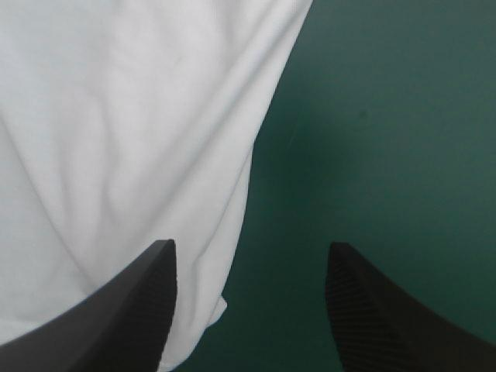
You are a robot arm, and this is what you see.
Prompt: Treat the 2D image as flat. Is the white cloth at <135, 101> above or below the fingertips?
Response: The white cloth at <135, 101> appears above the fingertips in the 2D image.

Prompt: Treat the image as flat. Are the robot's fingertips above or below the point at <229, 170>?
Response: In the image, the robot's fingertips are below the point at <229, 170>.

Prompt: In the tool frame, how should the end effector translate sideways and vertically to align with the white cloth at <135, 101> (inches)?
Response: It's 2.4in to the left and 1.4in up in the gripper's frame.

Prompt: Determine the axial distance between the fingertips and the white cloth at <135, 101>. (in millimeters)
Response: 96mm from the fingertips.

